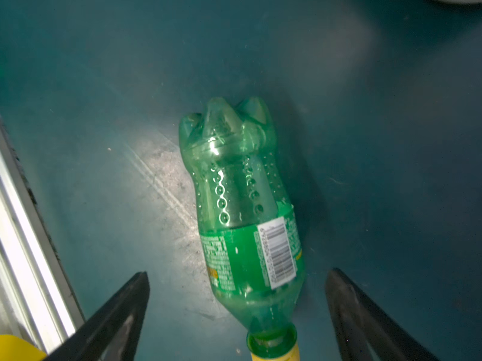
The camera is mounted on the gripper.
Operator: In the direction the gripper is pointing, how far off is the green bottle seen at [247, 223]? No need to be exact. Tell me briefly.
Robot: About 2 cm.
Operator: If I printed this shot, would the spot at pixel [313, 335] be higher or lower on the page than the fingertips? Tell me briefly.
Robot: The spot at pixel [313, 335] is lower in the shot.
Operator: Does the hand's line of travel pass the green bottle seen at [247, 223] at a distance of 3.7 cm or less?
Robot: yes
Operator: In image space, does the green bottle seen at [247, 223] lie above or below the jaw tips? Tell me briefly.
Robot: The green bottle seen at [247, 223] appears above the jaw tips in the image.
